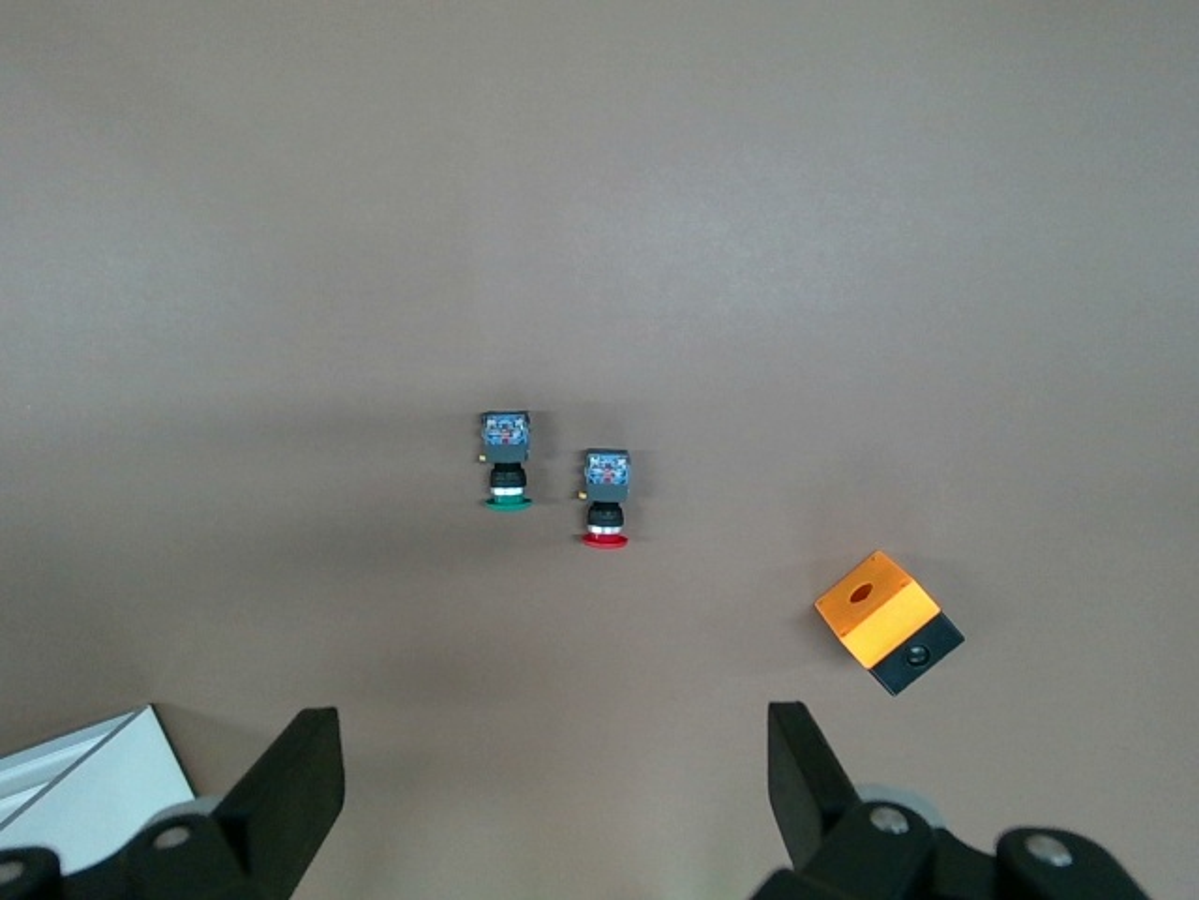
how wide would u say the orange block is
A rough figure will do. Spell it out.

seven centimetres

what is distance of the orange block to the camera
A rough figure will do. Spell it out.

fifty-five centimetres

